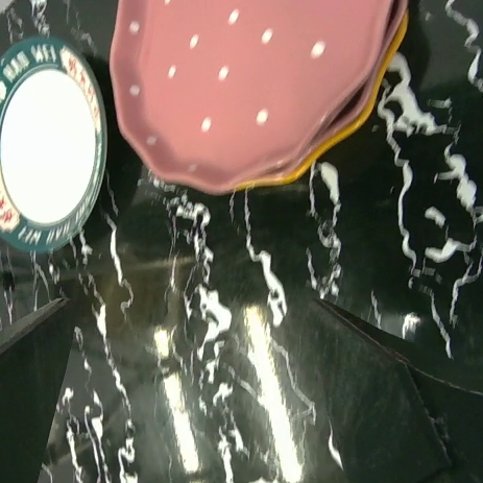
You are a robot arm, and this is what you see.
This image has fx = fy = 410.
**Question:** How far does the hand need to go straight ahead to be even with the maroon dotted plate at <227, 88> (millimeters)? Reply in plain English.
**Answer:** 156 millimetres or so.

**Question:** Please report the left/right offset of the yellow plate at <392, 46> from the gripper. (Unit: millimeters) Reply in plain English.
**Answer:** 108 millimetres to the right, approximately.

**Question:** Are you pointing at the maroon dotted plate at <227, 88> closely enough that the miss is under 10 millimetres? (yes/no)
**Answer:** no

**Question:** How far must I push the gripper forward so the fingertips line up with the yellow plate at <392, 46> (millimeters)? Reply in plain English.
**Answer:** Something like 141 millimetres.

